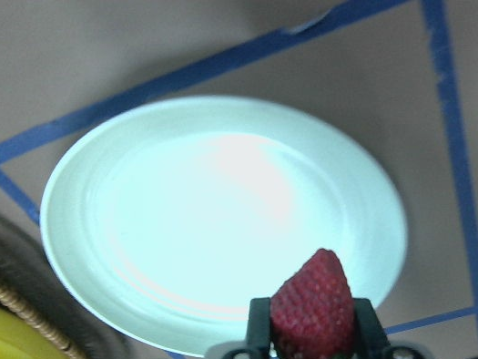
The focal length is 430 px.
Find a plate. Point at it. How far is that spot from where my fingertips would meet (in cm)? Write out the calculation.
Where the fingertips would meet: pixel (311, 320), depth ≈ 15.9 cm
Plate: pixel (189, 204), depth ≈ 23.7 cm
Ahead = object depth - fingertip depth = 23.7 - 15.9 = 7.8 cm
Right of the fingertips ≈ -6.2 cm
Down from the fingertips ≈ -4.6 cm
Distance = √(ahead² + right² + down²) = √(7.8² + (-6.2)² + (-4.6)²) = 11.0 cm
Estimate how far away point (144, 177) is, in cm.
22.2
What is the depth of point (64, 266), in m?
0.24
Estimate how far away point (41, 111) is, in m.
0.20
